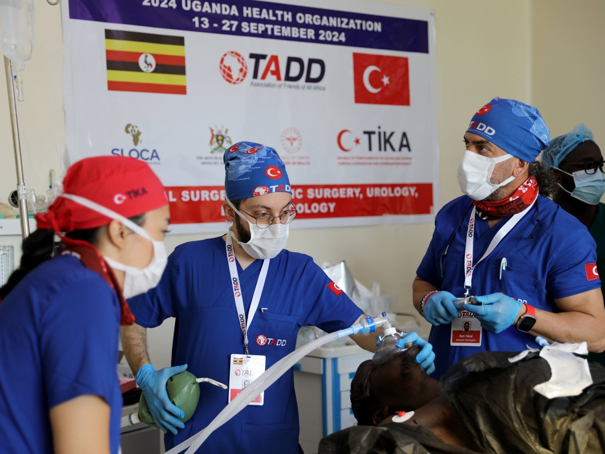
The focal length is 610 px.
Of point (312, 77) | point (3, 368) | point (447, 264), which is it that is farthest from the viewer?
point (312, 77)

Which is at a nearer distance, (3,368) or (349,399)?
(3,368)

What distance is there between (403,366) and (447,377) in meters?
0.32

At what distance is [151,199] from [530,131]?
124 cm

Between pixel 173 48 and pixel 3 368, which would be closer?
pixel 3 368

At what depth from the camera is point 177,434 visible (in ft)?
5.20

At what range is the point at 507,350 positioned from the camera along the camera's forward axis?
171 centimetres

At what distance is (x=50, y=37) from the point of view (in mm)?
2794

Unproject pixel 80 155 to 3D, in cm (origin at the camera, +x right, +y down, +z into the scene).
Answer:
(-103, -33, 282)

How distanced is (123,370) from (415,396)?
1.40 metres

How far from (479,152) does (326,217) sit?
1634mm

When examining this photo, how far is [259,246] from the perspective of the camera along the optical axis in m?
1.68

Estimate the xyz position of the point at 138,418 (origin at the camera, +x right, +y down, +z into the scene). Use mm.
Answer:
(-439, 511, 1630)

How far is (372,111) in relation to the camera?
357cm

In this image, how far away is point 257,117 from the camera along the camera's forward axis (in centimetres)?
324

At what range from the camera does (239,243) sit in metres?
1.72

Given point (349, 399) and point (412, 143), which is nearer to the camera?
point (349, 399)

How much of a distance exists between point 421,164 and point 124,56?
6.00 ft

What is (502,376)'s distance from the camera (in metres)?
1.23

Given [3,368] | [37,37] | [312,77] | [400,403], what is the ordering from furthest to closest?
1. [312,77]
2. [37,37]
3. [400,403]
4. [3,368]

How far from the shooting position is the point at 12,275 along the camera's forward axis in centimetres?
103

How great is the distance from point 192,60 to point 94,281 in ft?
7.65

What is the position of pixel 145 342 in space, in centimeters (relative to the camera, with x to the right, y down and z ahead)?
(-45, 33, 176)
